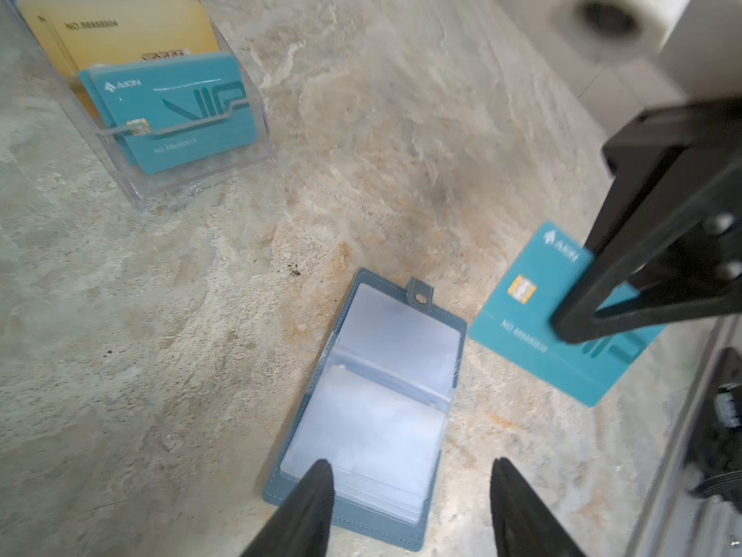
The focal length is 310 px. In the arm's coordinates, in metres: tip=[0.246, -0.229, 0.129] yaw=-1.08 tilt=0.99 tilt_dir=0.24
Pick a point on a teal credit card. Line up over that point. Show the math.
Teal credit card: at (511, 327)
Spot straight below the gripper: (337, 474)
Error right in the image ≈ 0.050 m
Error up in the image ≈ 0.053 m
Image right, in the arm's axes = (cos(yaw), sin(yaw)) = (cos(-1.08), sin(-1.08)) = (0.471, -0.882)
Image up, in the arm's axes = (-sin(yaw), cos(yaw)) = (0.882, 0.471)
Move = error right * image right + error up * image up = 0.050 * (0.471, -0.882) + 0.053 * (0.882, 0.471) = (0.070, -0.019) m
Goal = tip + move = (0.246, -0.229) + (0.070, -0.019) = (0.316, -0.248) m
Distance to move = sqrt(0.070^2 + (-0.019)^2) = 0.073 m
Lined up to begin with (within 0.02 m)? 0.073 >= 0.02, so no
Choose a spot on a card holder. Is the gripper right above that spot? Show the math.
Card holder: at (375, 407)
Spot straight below the gripper: (337, 474)
Error right in the image ≈ 0.020 m
Error up in the image ≈ 0.038 m
Image right, in the arm's axes = (cos(yaw), sin(yaw)) = (cos(-1.08), sin(-1.08)) = (0.471, -0.882)
Image up, in the arm's axes = (-sin(yaw), cos(yaw)) = (0.882, 0.471)
Move = error right * image right + error up * image up = 0.020 * (0.471, -0.882) + 0.038 * (0.882, 0.471) = (0.043, 0.000) m
Goal = tip + move = (0.246, -0.229) + (0.043, 0.000) = (0.289, -0.229) m
Distance to move = sqrt(0.043^2 + 0.000^2) = 0.043 m
Lined up (within 0.02 m)? 0.043 >= 0.02, so no
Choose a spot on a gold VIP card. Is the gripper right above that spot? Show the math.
Gold VIP card: at (87, 33)
Spot straight below the gripper: (337, 474)
Error right in the image ≈ -0.179 m
Error up in the image ≈ 0.219 m
Image right, in the arm's axes = (cos(yaw), sin(yaw)) = (cos(-1.08), sin(-1.08)) = (0.471, -0.882)
Image up, in the arm's axes = (-sin(yaw), cos(yaw)) = (0.882, 0.471)
Move = error right * image right + error up * image up = -0.179 * (0.471, -0.882) + 0.219 * (0.882, 0.471) = (0.109, 0.261) m
Goal = tip + move = (0.246, -0.229) + (0.109, 0.261) = (0.355, 0.032) m
Distance to move = sqrt(0.109^2 + 0.261^2) = 0.283 m
Lined up (within 0.02 m)? 0.283 >= 0.02, so no
